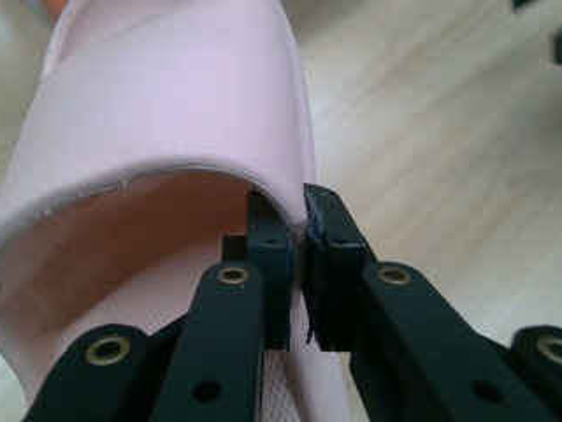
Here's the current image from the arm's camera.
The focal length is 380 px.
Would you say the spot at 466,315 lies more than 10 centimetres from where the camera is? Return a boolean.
True
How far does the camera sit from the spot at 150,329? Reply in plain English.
From where the picture was taken, the spot at 150,329 is about 13.0 centimetres away.
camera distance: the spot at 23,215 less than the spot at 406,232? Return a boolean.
True
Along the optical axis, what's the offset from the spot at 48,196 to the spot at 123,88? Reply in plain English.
Relative to the camera, the spot at 123,88 is deeper than the spot at 48,196 by 2.4 centimetres.
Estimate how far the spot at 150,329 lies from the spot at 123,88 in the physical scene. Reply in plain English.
The direct distance between the spot at 123,88 and the spot at 150,329 works out to 8.0 centimetres.
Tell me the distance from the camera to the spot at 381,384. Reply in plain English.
In this image, the depth of the spot at 381,384 is roughly 7.0 centimetres.
